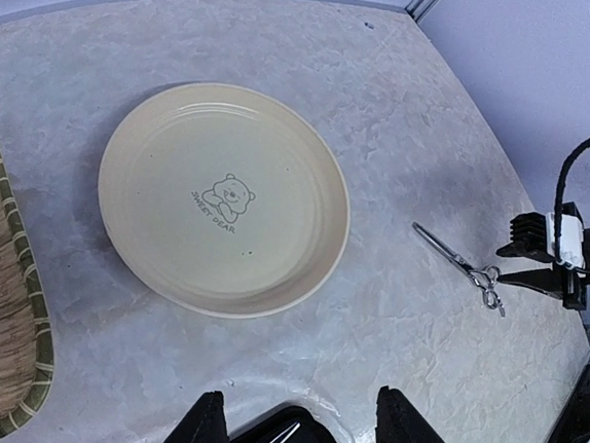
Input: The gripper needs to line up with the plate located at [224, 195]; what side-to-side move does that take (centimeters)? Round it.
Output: About 6 cm to the left, I think.
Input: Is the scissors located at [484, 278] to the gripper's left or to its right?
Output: The scissors located at [484, 278]? right.
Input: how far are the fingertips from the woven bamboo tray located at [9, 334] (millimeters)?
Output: 199 mm.
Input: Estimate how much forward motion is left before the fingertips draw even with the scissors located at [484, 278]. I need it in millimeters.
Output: Estimated 264 mm.
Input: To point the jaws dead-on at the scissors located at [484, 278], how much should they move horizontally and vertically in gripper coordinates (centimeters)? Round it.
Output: It's 23 cm to the right and 14 cm down in the gripper's frame.
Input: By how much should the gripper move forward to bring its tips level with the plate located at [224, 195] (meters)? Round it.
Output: 0.21 m along the approach axis.
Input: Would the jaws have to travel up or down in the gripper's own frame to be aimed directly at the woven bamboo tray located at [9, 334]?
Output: It's down.
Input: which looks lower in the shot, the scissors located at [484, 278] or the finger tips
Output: In the shot, the finger tips appear lower than the scissors located at [484, 278].
